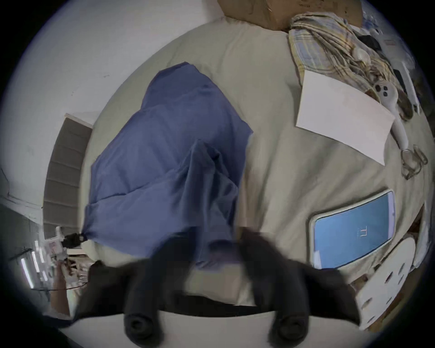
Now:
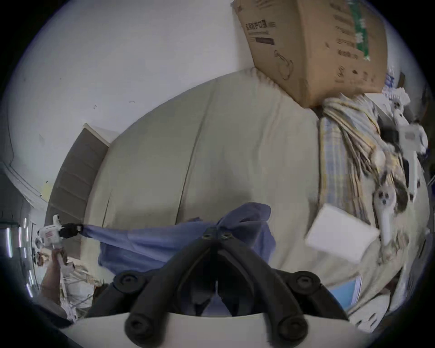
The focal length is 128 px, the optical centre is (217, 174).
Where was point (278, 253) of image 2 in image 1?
[261, 146]
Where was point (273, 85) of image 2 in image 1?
[241, 22]
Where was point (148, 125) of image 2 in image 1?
[124, 90]
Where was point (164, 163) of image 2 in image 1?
[135, 106]
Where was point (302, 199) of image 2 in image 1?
[278, 84]
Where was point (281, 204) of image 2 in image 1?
[253, 92]
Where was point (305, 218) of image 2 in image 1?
[289, 100]
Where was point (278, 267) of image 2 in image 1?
[265, 166]
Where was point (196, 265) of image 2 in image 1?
on the gripper
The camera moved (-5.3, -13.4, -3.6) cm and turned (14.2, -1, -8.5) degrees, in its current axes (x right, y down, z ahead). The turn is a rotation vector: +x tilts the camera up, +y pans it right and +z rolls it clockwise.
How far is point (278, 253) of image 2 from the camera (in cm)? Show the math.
In image 1: (261, 146)
Lens distortion: too large to triangulate
Depth ≈ 19.0 cm
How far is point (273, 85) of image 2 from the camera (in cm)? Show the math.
In image 1: (241, 22)
Lens distortion: too large to triangulate
Depth ≈ 44.4 cm
